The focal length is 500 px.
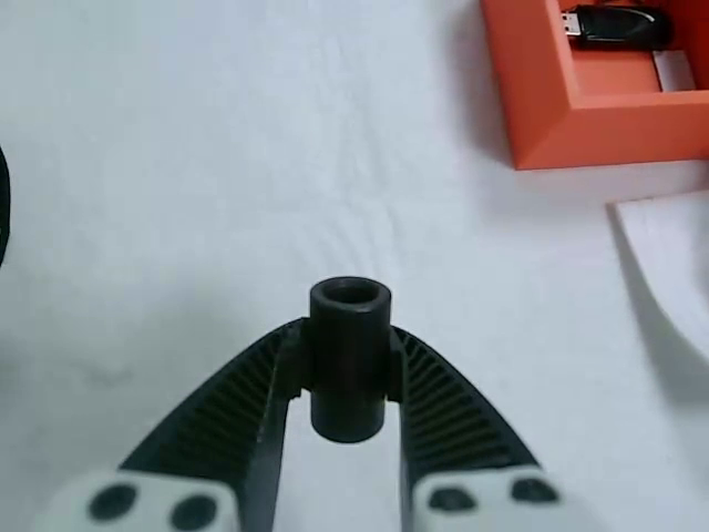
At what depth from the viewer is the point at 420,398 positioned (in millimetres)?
105

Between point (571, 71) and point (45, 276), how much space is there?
21.4 centimetres

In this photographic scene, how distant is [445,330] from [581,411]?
61 millimetres

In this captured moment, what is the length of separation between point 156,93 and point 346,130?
84mm

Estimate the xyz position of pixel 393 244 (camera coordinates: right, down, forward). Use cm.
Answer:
(1.2, -0.9, 20.9)

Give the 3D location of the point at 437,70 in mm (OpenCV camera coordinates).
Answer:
(34, -92, 234)

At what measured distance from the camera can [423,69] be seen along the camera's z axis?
23.4cm

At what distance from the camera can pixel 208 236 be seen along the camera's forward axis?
0.668 feet

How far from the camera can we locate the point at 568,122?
0.190 meters

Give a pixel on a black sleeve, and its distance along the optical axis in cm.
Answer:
(349, 306), 12.0 cm

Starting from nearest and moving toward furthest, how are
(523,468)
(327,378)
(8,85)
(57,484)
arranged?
(523,468) < (327,378) < (57,484) < (8,85)

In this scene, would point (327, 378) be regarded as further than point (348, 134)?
No

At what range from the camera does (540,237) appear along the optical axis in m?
0.216

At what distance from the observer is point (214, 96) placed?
0.725 feet

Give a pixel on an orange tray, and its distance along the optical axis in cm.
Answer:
(554, 105), 19.2 cm

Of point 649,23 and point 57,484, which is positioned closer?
point 57,484

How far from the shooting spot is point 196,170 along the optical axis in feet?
0.693

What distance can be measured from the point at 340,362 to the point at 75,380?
119 millimetres

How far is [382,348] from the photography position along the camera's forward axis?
12.7cm
